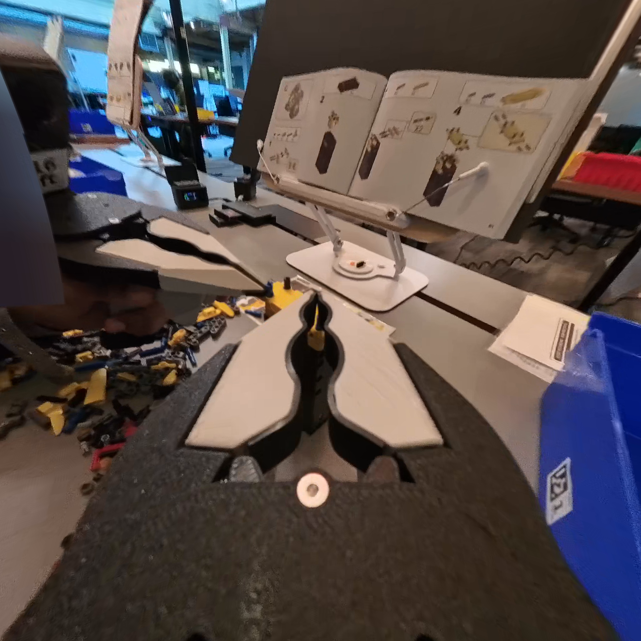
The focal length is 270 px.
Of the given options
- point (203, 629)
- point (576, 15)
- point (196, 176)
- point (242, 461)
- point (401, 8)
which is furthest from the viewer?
point (196, 176)

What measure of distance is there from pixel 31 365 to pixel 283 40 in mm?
504

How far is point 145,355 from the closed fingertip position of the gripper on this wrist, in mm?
242

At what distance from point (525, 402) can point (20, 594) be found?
0.412 m

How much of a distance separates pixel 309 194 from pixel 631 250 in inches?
70.45

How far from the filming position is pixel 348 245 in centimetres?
56.6

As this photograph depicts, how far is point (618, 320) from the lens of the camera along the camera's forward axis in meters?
0.233

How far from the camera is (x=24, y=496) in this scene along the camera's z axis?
18.5 cm

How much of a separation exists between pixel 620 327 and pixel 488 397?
0.123 m

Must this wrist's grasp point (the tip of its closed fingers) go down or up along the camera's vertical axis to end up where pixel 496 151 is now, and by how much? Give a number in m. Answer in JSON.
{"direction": "up", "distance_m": 0.140}

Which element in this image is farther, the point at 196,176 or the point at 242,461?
the point at 196,176

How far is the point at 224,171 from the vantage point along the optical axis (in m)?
4.350

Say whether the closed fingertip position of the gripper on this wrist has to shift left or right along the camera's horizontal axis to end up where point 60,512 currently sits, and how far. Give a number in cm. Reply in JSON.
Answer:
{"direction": "left", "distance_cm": 17.4}

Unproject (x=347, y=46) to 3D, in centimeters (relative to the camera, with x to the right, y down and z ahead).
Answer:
(3.2, -32.7, 32.1)

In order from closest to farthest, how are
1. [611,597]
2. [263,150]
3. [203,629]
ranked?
[203,629] → [611,597] → [263,150]

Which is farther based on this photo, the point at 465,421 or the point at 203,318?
the point at 203,318

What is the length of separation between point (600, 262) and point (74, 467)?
3722 mm

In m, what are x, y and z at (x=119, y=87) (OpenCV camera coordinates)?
(-0.808, -0.934, 1.081)

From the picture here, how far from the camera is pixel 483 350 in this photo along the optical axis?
1.131ft

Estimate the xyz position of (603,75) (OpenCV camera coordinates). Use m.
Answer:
(0.216, -0.187, 0.205)

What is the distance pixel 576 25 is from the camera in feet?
0.688

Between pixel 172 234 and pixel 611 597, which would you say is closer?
pixel 611 597

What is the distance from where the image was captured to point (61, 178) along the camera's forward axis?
7.31 inches

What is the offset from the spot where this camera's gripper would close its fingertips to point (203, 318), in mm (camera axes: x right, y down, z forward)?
(-147, 12, 185)

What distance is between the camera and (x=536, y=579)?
42mm

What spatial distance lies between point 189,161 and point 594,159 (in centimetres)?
459.1

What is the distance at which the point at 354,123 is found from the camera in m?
0.317
